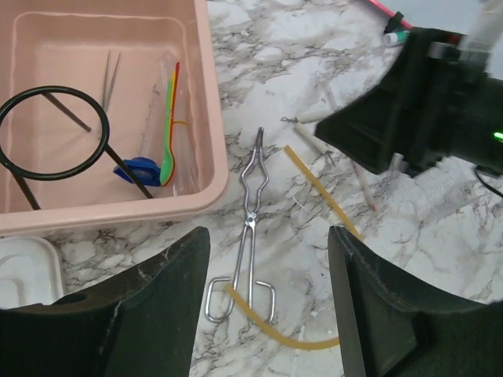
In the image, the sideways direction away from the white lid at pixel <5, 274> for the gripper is right.
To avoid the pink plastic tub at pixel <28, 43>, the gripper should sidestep right.
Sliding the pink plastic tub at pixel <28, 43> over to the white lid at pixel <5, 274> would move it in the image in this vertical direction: down.
